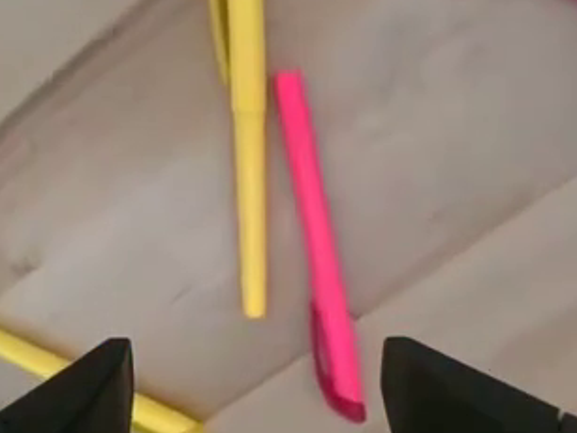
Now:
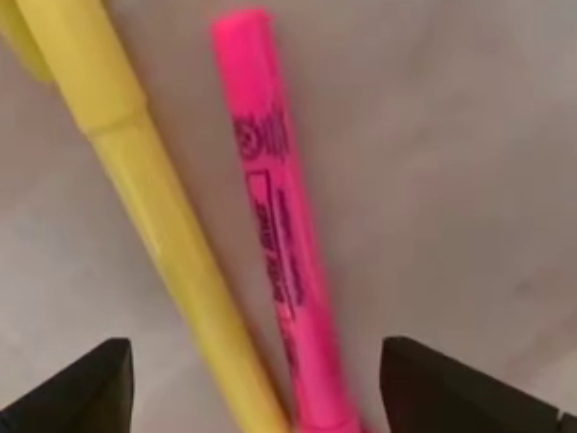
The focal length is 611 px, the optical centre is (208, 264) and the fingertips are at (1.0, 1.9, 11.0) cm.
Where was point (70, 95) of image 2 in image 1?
[236, 93]
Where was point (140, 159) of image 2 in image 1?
[254, 134]
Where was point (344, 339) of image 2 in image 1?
[337, 237]
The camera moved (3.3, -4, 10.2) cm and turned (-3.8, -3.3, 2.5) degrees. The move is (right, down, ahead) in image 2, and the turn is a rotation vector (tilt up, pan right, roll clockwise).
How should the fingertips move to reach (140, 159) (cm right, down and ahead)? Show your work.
In image 1: (254, 134)
Lens distortion: small
With the camera's turn undone = (254, 134) rotated by (3.8, 3.3, -2.5) degrees = (284, 87)
Disparity in x = 284 − 140 = 144 px
Pixels from centre = 284 − 208 = 76 px
Depth = (focal length × move right − pixels from centre × move ahead) ÷ disparity = (611 × 3.3 − 76 × 10.2) ÷ 144 = (2016.3 − 775.2) ÷ 144 = 1241.1 ÷ 144 = 8.6 cm
Right of the camera = (x − centre x) × depth ÷ focal length = (140 − 208) × 8.6 ÷ 611 = -1.0 cm
Down from the camera = (y − centre y) × depth ÷ focal length = (159 − 264) × 8.6 ÷ 611 = -1.5 cm
Offset = (right, down, depth) − fingertips = (-1.0, -1.5, 8.6) − (1.0, 1.9, 11.0) = (-2.0, -3.4, -2.4) cm
Would closing now pinch that exact spot? no
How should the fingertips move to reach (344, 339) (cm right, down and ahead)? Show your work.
In image 1: (337, 237)
Lens distortion: small
With the camera's turn undone = (337, 237) rotated by (3.8, 3.3, -2.5) degrees = (373, 189)
Disparity in y = 189 − 339 = -150 px
Pixels from centre = 189 − 264 = -75 px
Depth = (focal length × move down − pixels from centre × move ahead) ÷ disparity = (611 × (-4) − (-75) × 10.2) ÷ (-150) = (-2444 − (-765)) ÷ (-150) = -1679 ÷ (-150) = 11.2 cm
Right of the camera = (x − centre x) × depth ÷ focal length = (344 − 208) × 11.2 ÷ 611 = 2.5 cm
Down from the camera = (y − centre y) × depth ÷ focal length = (339 − 264) × 11.2 ÷ 611 = 1.4 cm
Offset = (right, down, depth) − fingertips = (2.5, 1.4, 11.2) − (1.0, 1.9, 11.0) = (1.5, -0.5, 0.2) cm
Would closing now pinch that exact spot? yes
